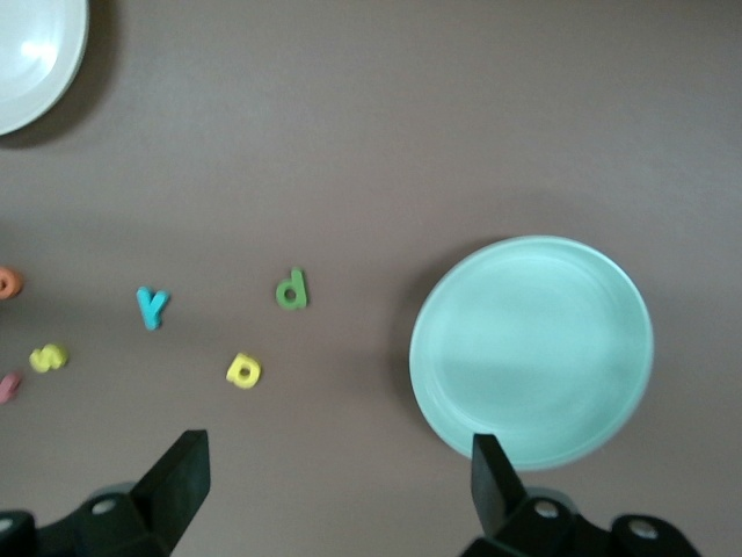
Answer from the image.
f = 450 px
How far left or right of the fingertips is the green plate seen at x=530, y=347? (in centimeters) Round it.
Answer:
15 cm right.
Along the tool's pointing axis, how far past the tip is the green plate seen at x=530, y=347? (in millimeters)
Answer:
Approximately 219 mm.
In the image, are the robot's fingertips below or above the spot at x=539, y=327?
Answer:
Below.
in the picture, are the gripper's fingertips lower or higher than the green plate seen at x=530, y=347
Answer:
Lower.
